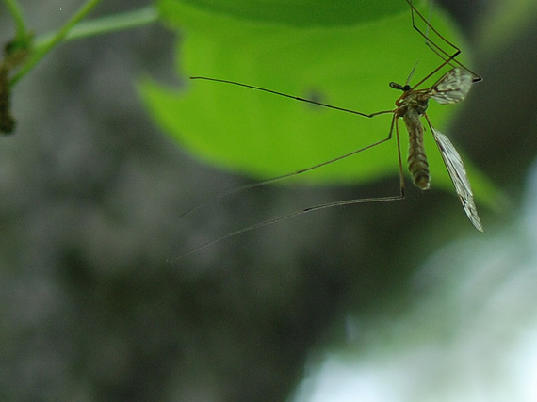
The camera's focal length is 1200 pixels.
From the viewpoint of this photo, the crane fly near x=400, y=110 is 196 mm away.
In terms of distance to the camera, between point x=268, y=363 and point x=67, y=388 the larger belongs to point x=268, y=363.
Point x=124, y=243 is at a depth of 266 mm.
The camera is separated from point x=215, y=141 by 218 mm.
